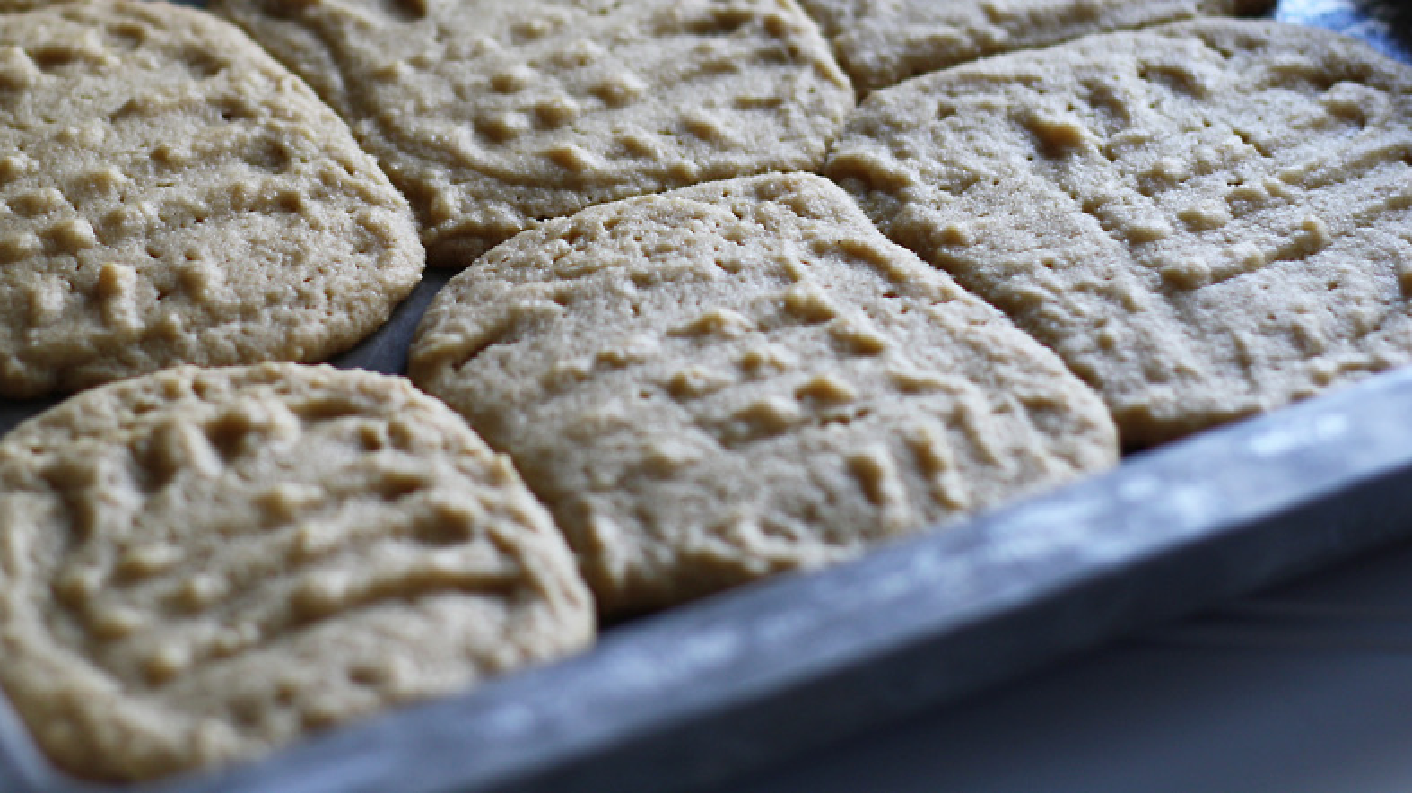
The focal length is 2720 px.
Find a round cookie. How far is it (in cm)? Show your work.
Pixel: (743, 384)
Endpoints: (411, 350), (1113, 427)
Span in the image = √((1113 − 411)² + (427 − 350)²) = 706 px
Physical span ≈ 8.0 cm
Distance = focal length × physical span ÷ span in the image = 2720 × 8.0 ÷ 706 = 30.8 cm
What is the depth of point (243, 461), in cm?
29.9
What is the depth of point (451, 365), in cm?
31.7
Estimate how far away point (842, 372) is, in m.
0.310
